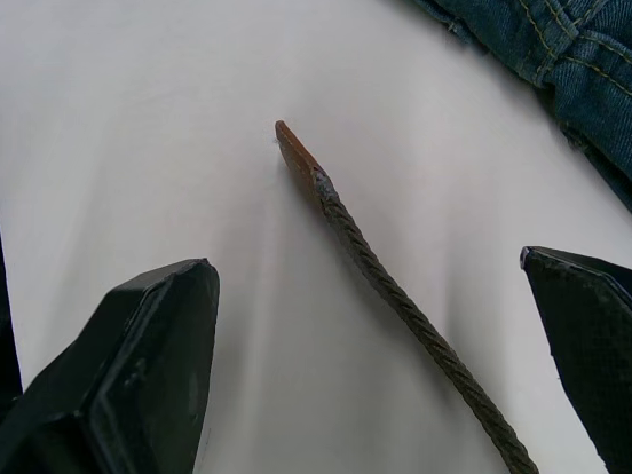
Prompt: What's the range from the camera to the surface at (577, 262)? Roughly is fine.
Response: Approx. 0.08 m.

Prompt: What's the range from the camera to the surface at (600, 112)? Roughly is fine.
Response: Approx. 0.15 m.

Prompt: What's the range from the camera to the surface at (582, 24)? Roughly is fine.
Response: Approx. 0.15 m.

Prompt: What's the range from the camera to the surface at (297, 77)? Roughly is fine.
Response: Approx. 0.18 m.

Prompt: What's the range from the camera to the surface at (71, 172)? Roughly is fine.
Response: Approx. 0.18 m.

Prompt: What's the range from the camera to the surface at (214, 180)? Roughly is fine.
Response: Approx. 0.17 m.

